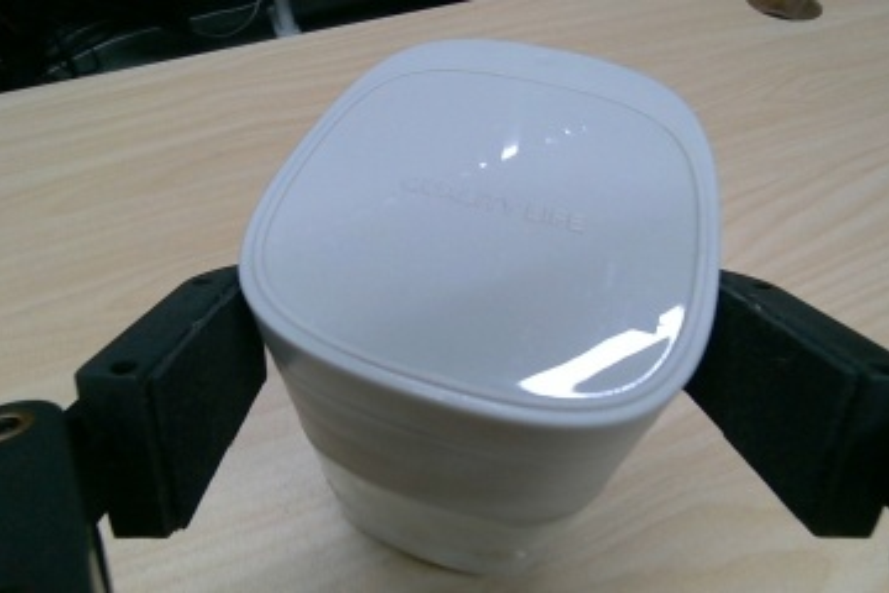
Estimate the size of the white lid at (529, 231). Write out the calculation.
True span ≈ 7.2 cm
Edge pixels: (273, 184), (717, 267)
Apparent span = sqrt((717 - 273)^2 + (267 - 184)^2) = 452 px
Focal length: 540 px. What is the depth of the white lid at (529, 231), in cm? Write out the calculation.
Distance from the camera = focal length * true span / apparent span = 540 * 7.2 / 452 = 8.6 cm
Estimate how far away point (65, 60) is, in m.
1.339
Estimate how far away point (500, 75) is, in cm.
10.3
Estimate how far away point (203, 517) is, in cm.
17.0
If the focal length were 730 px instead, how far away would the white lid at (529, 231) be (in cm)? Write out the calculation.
Distance from the camera = focal length * true span / apparent span = 730 * 7.2 / 452 = 11.6 cm
